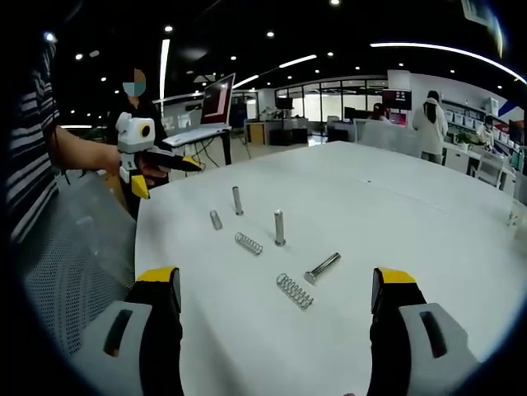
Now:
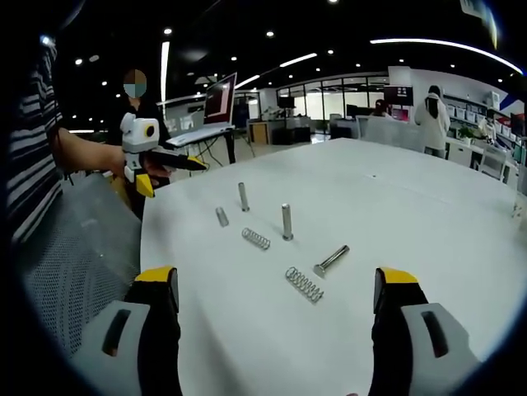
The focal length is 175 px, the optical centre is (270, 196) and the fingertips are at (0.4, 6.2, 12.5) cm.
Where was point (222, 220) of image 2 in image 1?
[216, 223]
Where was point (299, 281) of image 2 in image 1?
[289, 288]
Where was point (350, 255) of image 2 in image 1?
[341, 262]
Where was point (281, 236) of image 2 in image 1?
[273, 241]
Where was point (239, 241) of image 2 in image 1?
[232, 245]
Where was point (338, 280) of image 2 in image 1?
[328, 287]
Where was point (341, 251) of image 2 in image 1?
[333, 258]
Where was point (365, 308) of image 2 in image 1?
[355, 315]
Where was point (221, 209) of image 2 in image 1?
[214, 212]
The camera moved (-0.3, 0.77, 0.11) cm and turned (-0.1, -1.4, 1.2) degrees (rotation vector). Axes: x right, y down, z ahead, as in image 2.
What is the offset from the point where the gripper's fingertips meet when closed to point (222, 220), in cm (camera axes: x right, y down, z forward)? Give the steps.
Same point in image 1: (216, 223)
Lens distortion: small
With the camera's turn undone = (216, 223) rotated by (0.1, 1.4, -1.2) degrees = (221, 224)
Disparity in y = 224 - 220 = 4 px, too small to triangulate
Estimated depth ≈ 31.7 cm
Right of the camera ≈ -8.9 cm
Down from the camera ≈ 4.6 cm
From the fingertips = (right, down, depth) - fingertips = (-8.9, 4.6, 31.7) - (0.4, 6.2, 12.5) = (-9.3, -1.6, 19.2) cm
Between the fingers? no
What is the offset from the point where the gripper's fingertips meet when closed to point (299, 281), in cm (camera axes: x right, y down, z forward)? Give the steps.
Same point in image 1: (289, 288)
Lens distortion: small
With the camera's turn undone = (289, 288) rotated by (0.1, 1.4, -1.2) degrees = (295, 287)
Disparity in y = 287 - 281 = 6 px, too small to triangulate
Estimated depth ≈ 18.6 cm
Right of the camera ≈ 3.4 cm
Down from the camera ≈ 10.0 cm
From the fingertips = (right, down, depth) - fingertips = (3.4, 10.0, 18.6) - (0.4, 6.2, 12.5) = (3.0, 3.8, 6.1) cm
Between the fingers? no
